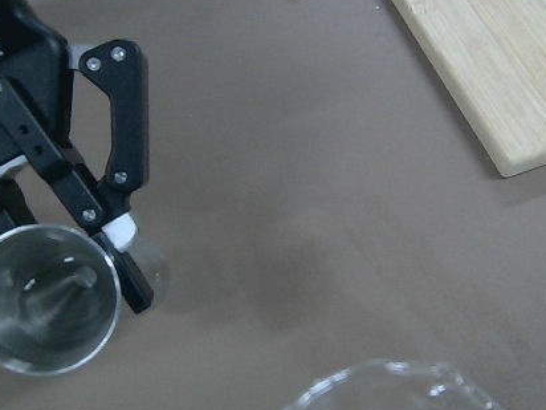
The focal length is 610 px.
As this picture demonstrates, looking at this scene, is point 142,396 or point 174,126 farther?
point 174,126

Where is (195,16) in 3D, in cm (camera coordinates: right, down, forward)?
(-5.9, -14.5, 48.2)

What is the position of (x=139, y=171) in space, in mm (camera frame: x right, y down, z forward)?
(-52, -13, 248)

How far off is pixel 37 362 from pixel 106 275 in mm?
35

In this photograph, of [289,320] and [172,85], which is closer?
[289,320]

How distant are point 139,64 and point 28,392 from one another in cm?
20.1

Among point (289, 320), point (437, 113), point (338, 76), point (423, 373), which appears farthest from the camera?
point (338, 76)

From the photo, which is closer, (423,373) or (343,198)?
(423,373)

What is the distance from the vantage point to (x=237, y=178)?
0.397 metres

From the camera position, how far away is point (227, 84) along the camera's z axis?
44.1cm

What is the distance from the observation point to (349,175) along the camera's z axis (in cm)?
38.7

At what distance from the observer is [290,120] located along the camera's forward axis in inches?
16.41

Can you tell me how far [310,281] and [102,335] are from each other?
16.6cm

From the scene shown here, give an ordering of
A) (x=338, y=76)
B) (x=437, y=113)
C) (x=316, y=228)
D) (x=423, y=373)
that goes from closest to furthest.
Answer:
(x=423, y=373) → (x=316, y=228) → (x=437, y=113) → (x=338, y=76)

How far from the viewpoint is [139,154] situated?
0.812ft

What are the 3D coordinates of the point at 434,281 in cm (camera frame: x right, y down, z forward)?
(9.1, 4.4, 34.1)

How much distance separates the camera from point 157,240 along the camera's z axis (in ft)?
1.251

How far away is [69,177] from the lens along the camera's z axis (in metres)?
0.244

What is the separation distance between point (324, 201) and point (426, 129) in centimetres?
8.5

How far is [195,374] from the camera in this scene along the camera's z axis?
334mm

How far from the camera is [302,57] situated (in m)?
0.445

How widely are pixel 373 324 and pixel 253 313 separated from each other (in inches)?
2.65
